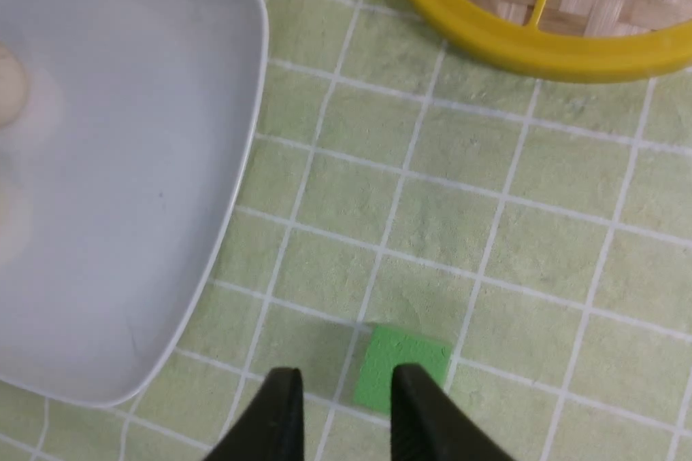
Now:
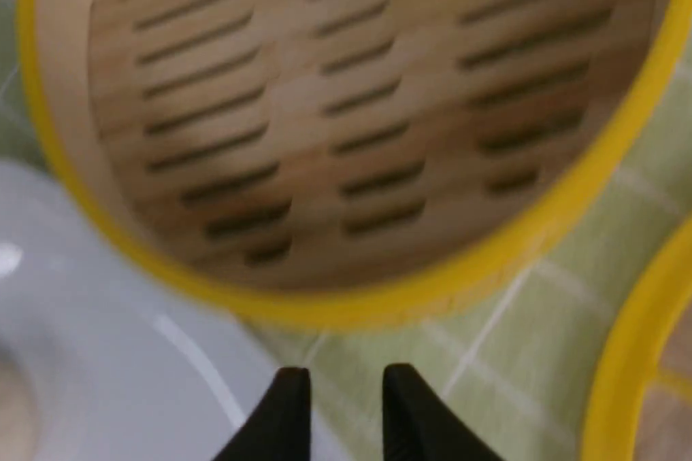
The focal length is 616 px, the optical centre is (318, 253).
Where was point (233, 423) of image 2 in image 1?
[165, 48]
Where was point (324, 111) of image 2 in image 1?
out of view
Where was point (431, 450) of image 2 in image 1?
on the gripper
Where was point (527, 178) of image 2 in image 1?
out of view
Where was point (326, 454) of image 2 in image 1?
[229, 24]
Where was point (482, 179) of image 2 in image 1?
out of view
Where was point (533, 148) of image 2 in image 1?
out of view
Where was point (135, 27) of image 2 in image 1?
out of view
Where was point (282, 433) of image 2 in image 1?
on the gripper
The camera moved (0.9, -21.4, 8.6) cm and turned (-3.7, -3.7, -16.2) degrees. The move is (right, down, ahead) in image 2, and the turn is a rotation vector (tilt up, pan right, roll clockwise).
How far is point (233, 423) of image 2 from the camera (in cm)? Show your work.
In image 1: (165, 48)
Lens distortion: small
Corrected for the turn = (165, 48) rotated by (3.7, 3.7, 16.2) degrees = (272, -24)
Parallax in y = -24 - 423 = -447 px
Pixels from centre = -24 - 253 = -277 px
Depth = (focal length * move down - pixels from centre * move ahead) / parallax = (616 * (-21.4) - (-277) * 8.6) / (-447) = (-13182.4 - (-2382.2)) / (-447) = -10800.2 / (-447) = 24.2 cm
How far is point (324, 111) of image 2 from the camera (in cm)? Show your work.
In image 1: out of view, so can't triangulate
Estimated depth ~ 23.2 cm
